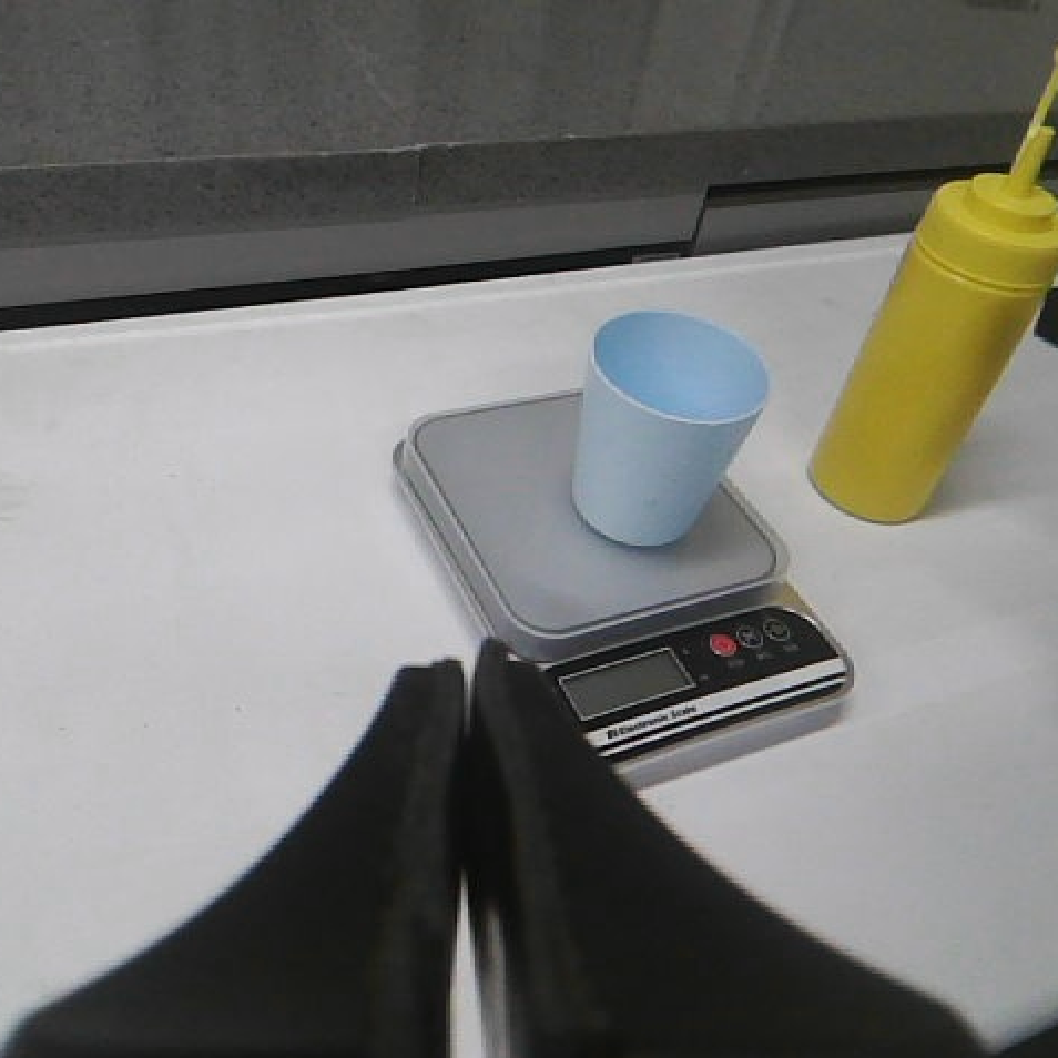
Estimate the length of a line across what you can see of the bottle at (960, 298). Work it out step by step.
Real size ≈ 20.4 cm
Edge pixels: (846, 511), (1052, 129)
Apparent size = √((1052 - 846)² + (511 - 129)²) = 434 px
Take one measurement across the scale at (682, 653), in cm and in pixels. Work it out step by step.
Real size ≈ 20.7 cm
Edge pixels: (472, 409), (777, 740)
Apparent size = √((777 - 472)² + (740 - 409)²) = 450 px
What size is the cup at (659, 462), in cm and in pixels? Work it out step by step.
Real size ≈ 10.0 cm
Edge pixels: (641, 545), (692, 317)
Apparent size = √((692 - 641)² + (545 - 317)²) = 234 px
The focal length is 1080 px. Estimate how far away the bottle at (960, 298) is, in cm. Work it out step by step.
Depth = focal length · real size / apparent size = 1080 · 20.4 / 434 = 50.8 cm
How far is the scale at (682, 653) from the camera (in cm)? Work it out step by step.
Depth = focal length · real size / apparent size = 1080 · 20.7 / 450 = 49.7 cm
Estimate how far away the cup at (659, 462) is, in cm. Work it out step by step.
Depth = focal length · real size / apparent size = 1080 · 10.0 / 234 = 46.2 cm
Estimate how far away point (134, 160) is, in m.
0.552
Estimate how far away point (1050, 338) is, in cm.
43.8
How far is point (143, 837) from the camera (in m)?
0.390
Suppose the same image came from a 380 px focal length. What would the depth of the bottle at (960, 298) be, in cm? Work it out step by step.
Depth = focal length · real size / apparent size = 380 · 20.4 / 434 = 17.9 cm
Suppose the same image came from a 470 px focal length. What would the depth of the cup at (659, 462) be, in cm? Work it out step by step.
Depth = focal length · real size / apparent size = 470 · 10.0 / 234 = 20.1 cm
